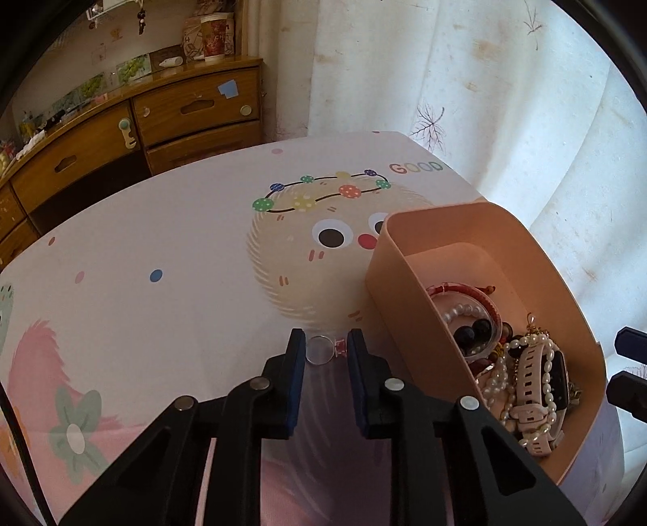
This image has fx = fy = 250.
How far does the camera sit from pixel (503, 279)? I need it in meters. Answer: 0.166m
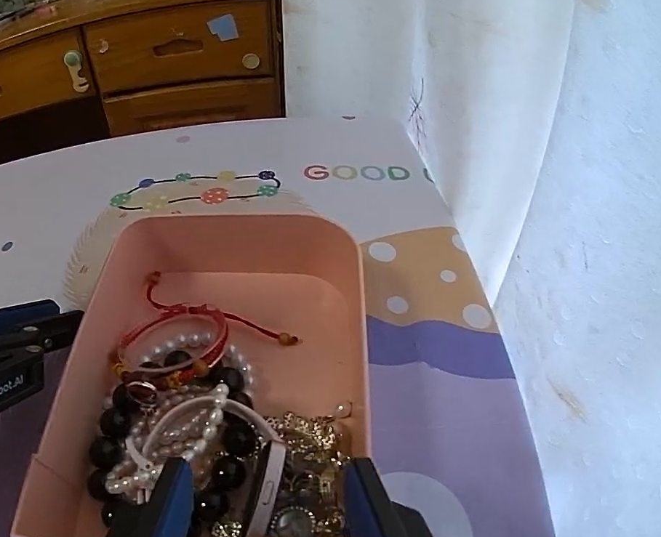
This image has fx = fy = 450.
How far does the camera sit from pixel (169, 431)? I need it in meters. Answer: 0.157m
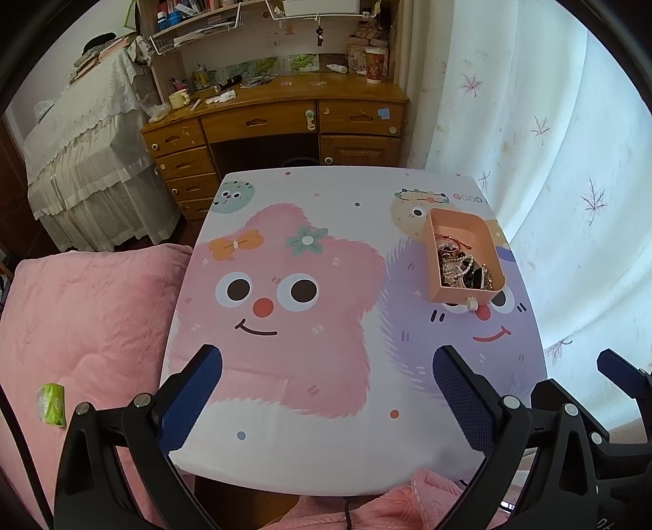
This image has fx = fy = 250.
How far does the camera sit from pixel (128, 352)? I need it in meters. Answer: 0.480m
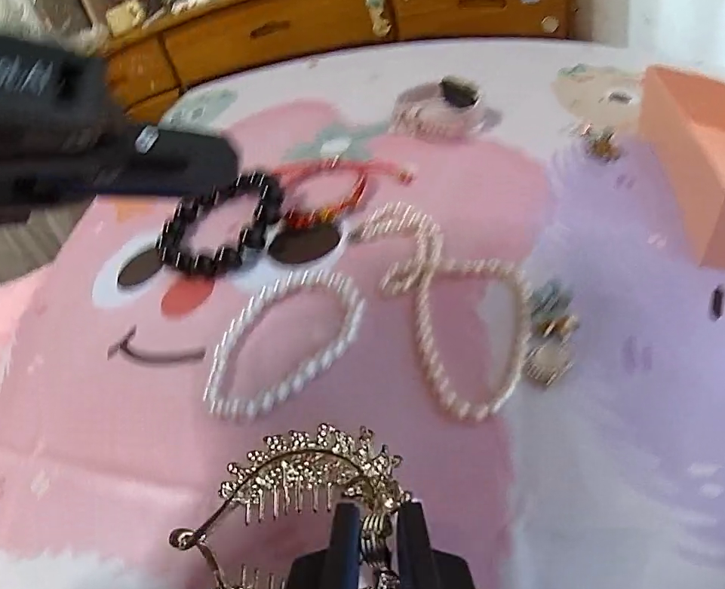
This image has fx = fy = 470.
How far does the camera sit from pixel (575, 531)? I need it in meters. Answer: 0.125m
